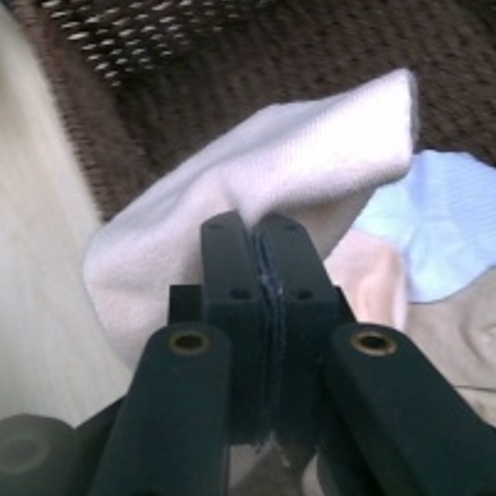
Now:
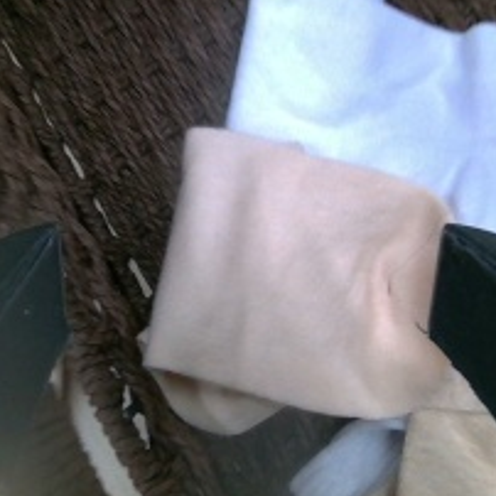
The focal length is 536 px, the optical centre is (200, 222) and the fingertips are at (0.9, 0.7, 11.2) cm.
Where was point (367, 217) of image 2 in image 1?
[353, 257]
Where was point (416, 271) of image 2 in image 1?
[383, 292]
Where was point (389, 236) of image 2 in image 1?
[367, 271]
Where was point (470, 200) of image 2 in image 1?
[417, 252]
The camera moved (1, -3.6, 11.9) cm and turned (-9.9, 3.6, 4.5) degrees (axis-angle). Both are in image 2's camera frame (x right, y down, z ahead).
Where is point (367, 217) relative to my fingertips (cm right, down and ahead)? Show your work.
In image 1: (353, 257)
Lens distortion: small
Without the rotation = (353, 257) rotated by (9.9, -3.6, -4.5) degrees = (316, 154)
Parallax in y = 154 - 217 = -63 px
Pixels from centre = 154 - 222 = -68 px
Depth = (focal length * move down - pixels from centre * move ahead) / parallax = (536 * (-3.6) - (-68) * 11.9) / (-63) = (-1929.6 - (-809.2)) / (-63) = -1120.4 / (-63) = 17.8 cm
Right of the camera = (x - centre x) * depth / focal length = (367 - 200) * 17.8 / 536 = 5.5 cm
Down from the camera = (y - centre y) * depth / focal length = (217 - 222) * 17.8 / 536 = -0.2 cm
Offset = (right, down, depth) - fingertips = (5.5, -0.2, 17.8) - (0.9, 0.7, 11.2) = (4.6, -0.9, 6.6) cm
Between the fingers? no
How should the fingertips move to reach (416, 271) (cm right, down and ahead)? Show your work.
In image 1: (383, 292)
Lens distortion: small
Without the rotation = (383, 292) rotated by (9.9, -3.6, -4.5) degrees = (346, 186)
Parallax in y = 186 - 271 = -85 px
Pixels from centre = 186 - 222 = -36 px
Depth = (focal length * move down - pixels from centre * move ahead) / parallax = (536 * (-3.6) - (-36) * 11.9) / (-85) = (-1929.6 - (-428.4)) / (-85) = -1501.2 / (-85) = 17.7 cm
Right of the camera = (x - centre x) * depth / focal length = (416 - 200) * 17.7 / 536 = 7.1 cm
Down from the camera = (y - centre y) * depth / focal length = (271 - 222) * 17.7 / 536 = 1.6 cm
Offset = (right, down, depth) - fingertips = (7.1, 1.6, 17.7) - (0.9, 0.7, 11.2) = (6.2, 0.9, 6.5) cm
Between the fingers? no
